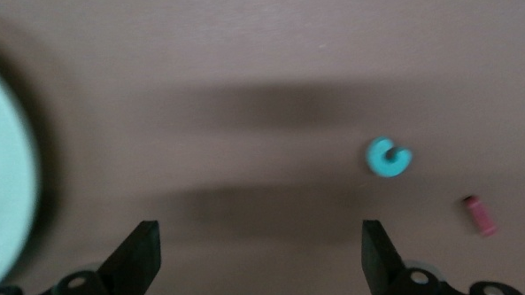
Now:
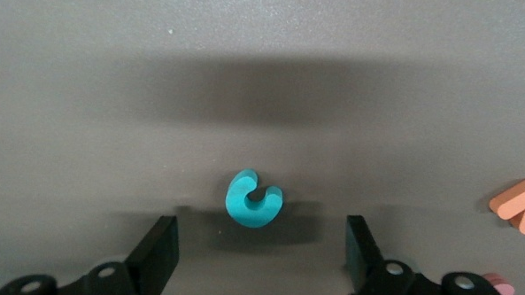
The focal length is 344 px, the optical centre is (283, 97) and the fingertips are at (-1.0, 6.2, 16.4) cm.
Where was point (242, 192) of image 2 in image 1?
[380, 152]
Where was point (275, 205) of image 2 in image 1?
[405, 159]
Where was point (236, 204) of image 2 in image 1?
[376, 160]
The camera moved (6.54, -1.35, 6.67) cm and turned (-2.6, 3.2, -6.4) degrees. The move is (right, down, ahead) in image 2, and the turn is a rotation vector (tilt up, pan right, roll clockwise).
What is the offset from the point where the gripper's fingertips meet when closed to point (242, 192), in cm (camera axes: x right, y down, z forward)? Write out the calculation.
Same point in image 1: (380, 152)
Lens distortion: small
With the camera's turn undone = (380, 152) rotated by (2.6, -3.2, 6.4) degrees = (353, 145)
Parallax in x = 353 - 242 = 111 px
Pixels from centre = 353 - 283 = 70 px
Depth = (focal length · move right - pixels from centre · move ahead) / parallax = (344 · 6.54 - 70 · 6.67) / 111 = (2249.76 - 466.9) / 111 = 1782.86 / 111 = 16.1 cm
Right of the camera = (x - centre x) · depth / focal length = (242 - 283) · 16.1 / 344 = -1.9 cm
Down from the camera = (y - centre y) · depth / focal length = (192 - 97) · 16.1 / 344 = 4.4 cm
Offset = (right, down, depth) - fingertips = (-1.9, 4.4, 16.1) - (-1.0, 6.2, 16.4) = (-0.9, -1.8, -0.3) cm
Between the fingers? no
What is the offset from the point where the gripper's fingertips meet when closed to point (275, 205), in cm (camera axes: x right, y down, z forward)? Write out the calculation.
Same point in image 1: (405, 159)
Lens distortion: small
With the camera's turn undone = (405, 159) rotated by (2.6, -3.2, 6.4) degrees = (376, 154)
Parallax in x = 376 - 275 = 101 px
Pixels from centre = 376 - 283 = 93 px
Depth = (focal length · move right - pixels from centre · move ahead) / parallax = (344 · 6.54 - 93 · 6.67) / 101 = (2249.76 - 620.31) / 101 = 1629.45 / 101 = 16.1 cm
Right of the camera = (x - centre x) · depth / focal length = (275 - 283) · 16.1 / 344 = -0.4 cm
Down from the camera = (y - centre y) · depth / focal length = (205 - 97) · 16.1 / 344 = 5.1 cm
Offset = (right, down, depth) - fingertips = (-0.4, 5.1, 16.1) - (-1.0, 6.2, 16.4) = (0.6, -1.1, -0.3) cm
Between the fingers? maybe
